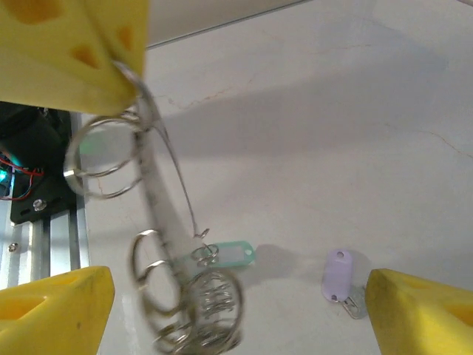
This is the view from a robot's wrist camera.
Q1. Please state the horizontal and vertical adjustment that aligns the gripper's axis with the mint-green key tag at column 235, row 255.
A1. Left 0.2 centimeters, then down 11.8 centimeters

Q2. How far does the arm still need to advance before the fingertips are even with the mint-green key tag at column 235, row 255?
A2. About 14.5 centimeters

